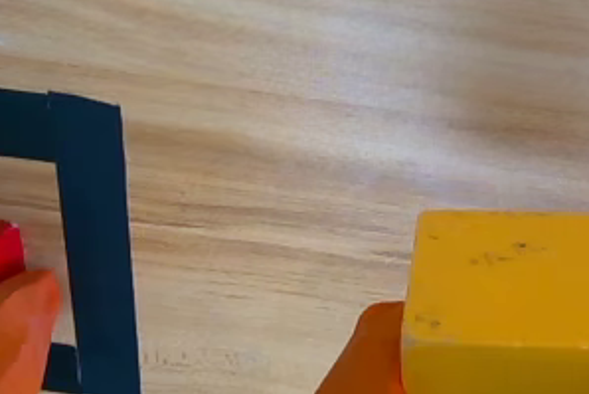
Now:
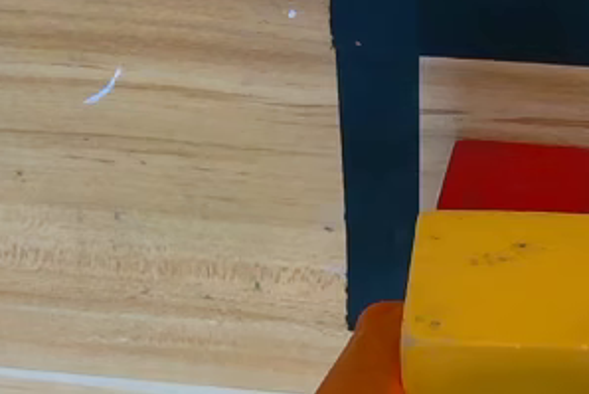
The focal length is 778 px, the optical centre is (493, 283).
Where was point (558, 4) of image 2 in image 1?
out of view
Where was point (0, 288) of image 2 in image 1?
out of view
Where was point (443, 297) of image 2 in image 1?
moved
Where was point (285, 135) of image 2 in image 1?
out of view
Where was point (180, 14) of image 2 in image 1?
out of view
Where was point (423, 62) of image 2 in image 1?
out of view
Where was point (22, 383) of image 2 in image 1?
out of view
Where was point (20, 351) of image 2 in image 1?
out of view
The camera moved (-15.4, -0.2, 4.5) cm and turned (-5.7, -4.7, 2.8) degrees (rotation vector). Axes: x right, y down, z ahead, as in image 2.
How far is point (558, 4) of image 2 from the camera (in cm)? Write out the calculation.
Match in image 1: out of view, so can't triangulate
Depth ≈ 17.4 cm
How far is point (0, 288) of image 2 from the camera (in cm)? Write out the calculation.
Match in image 1: out of view, so can't triangulate
Depth ≈ 22.7 cm
